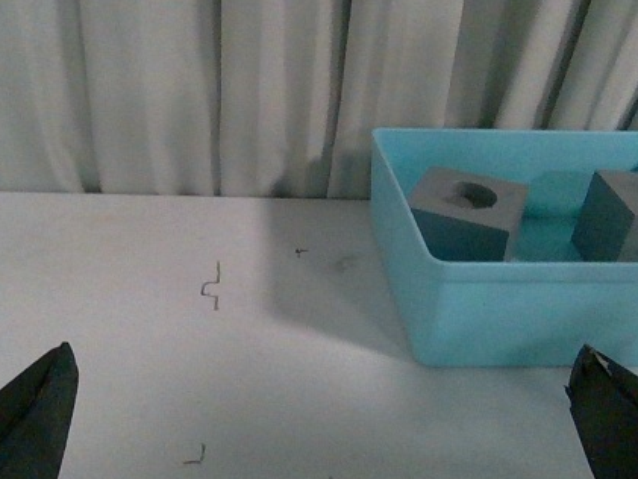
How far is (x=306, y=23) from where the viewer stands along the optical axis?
1.849ft

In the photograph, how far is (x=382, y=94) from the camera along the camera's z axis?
60.2 centimetres

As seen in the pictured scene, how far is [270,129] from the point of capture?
0.622m

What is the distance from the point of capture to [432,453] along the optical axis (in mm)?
405

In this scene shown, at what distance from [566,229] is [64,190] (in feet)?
1.776

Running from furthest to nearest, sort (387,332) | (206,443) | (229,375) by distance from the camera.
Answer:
(387,332), (229,375), (206,443)

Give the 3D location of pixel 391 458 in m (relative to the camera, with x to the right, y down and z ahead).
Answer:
(0.046, 0.141, 0.400)

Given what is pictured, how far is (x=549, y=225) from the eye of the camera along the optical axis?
2.194 feet

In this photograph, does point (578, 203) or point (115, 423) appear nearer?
point (115, 423)

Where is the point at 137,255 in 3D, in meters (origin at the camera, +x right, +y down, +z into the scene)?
(-0.174, 0.015, 0.564)

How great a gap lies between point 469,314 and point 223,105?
321mm

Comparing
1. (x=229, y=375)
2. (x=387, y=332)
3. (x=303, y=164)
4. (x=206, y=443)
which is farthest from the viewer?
(x=303, y=164)

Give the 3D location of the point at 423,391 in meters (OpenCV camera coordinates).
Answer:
(0.075, 0.110, 0.452)

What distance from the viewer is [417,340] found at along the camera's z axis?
1.518 feet

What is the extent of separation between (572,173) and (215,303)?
39.4cm

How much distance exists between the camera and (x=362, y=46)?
22.49 inches

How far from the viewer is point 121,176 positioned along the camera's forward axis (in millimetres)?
641

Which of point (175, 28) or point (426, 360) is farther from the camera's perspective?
point (175, 28)

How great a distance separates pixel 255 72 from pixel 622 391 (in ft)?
1.736

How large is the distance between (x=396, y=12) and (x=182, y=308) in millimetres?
325

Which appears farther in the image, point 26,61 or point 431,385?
point 26,61

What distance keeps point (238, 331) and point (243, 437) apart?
0.106m

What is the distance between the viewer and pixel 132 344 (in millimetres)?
466
